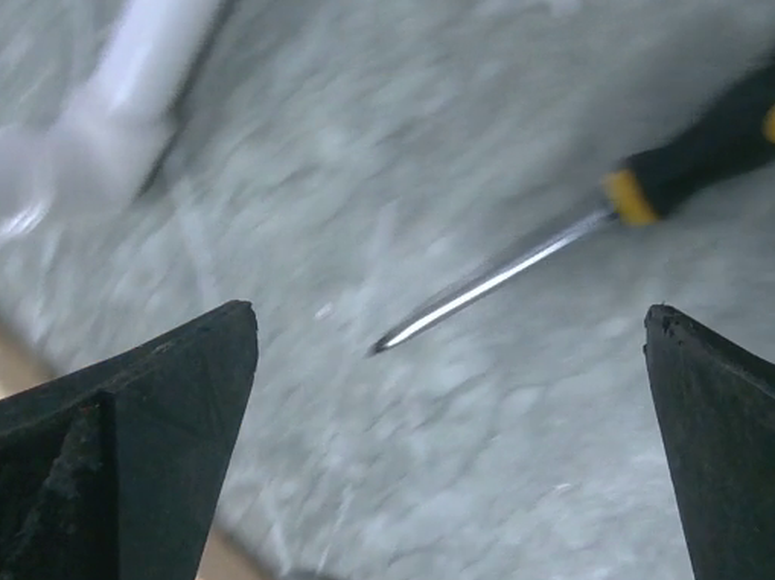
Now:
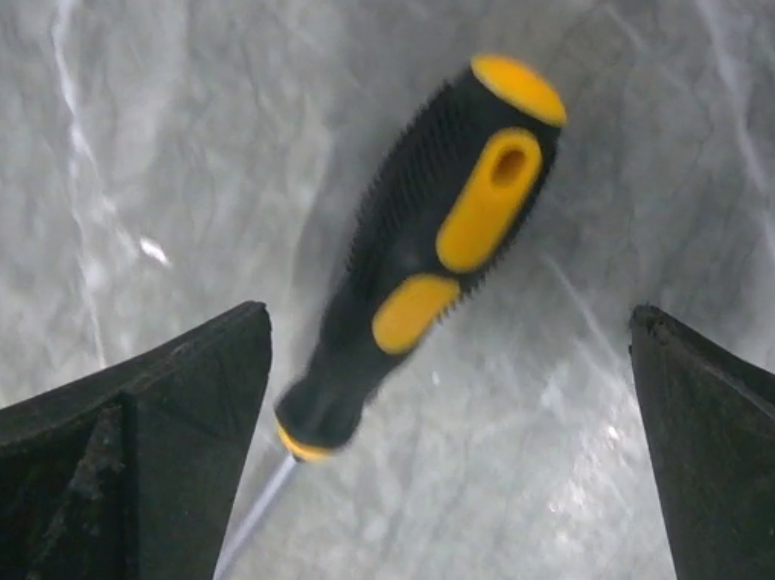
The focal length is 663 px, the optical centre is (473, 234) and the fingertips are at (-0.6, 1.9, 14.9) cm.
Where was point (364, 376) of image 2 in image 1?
[730, 162]
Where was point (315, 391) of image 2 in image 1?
[669, 160]
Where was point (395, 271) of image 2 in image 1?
out of view
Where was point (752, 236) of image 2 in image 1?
out of view
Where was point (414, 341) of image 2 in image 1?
out of view
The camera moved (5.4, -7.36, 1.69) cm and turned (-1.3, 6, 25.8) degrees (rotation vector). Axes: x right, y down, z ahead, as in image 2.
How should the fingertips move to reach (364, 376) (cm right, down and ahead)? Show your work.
Same point in image 1: (730, 162)
Lens distortion: small
Without the rotation = (730, 162) rotated by (1.3, -6, -25.8) degrees = (598, 63)
Shift in y = 63 − 376 = -313 px
Pixels from centre = 63 − 234 = -171 px
Depth = (focal length × move down − pixels from centre × move ahead) / shift = (663 × (-7.36) − (-171) × 1.69) / (-313) = (-4879.68 − (-288.99)) / (-313) = -4590.69 / (-313) = 14.7 cm
Right of the camera = (x − centre x) × depth / focal length = (364 − 473) × 14.7 / 663 = -2.4 cm
Down from the camera = (y − centre y) × depth / focal length = (376 − 234) × 14.7 / 663 = 3.1 cm
From the fingertips = (right, down, depth) − fingertips = (-2.4, 3.1, 14.7) − (-0.6, 1.9, 14.9) = (-1.8, 1.2, -0.2) cm
Between the fingers? yes
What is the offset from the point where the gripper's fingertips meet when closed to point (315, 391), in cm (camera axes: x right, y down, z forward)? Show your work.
Same point in image 1: (669, 160)
Lens distortion: small
Without the rotation = (669, 160) rotated by (1.3, -6, -25.8) degrees = (545, 85)
Shift in y = 85 − 391 = -306 px
Pixels from centre = 85 − 234 = -149 px
Depth = (focal length × move down − pixels from centre × move ahead) / shift = (663 × (-7.36) − (-149) × 1.69) / (-306) = (-4879.68 − (-251.81)) / (-306) = -4627.87 / (-306) = 15.1 cm
Right of the camera = (x − centre x) × depth / focal length = (315 − 473) × 15.1 / 663 = -3.6 cm
Down from the camera = (y − centre y) × depth / focal length = (391 − 234) × 15.1 / 663 = 3.6 cm
From the fingertips = (right, down, depth) − fingertips = (-3.6, 3.6, 15.1) − (-0.6, 1.9, 14.9) = (-3.0, 1.7, 0.2) cm
Between the fingers? maybe
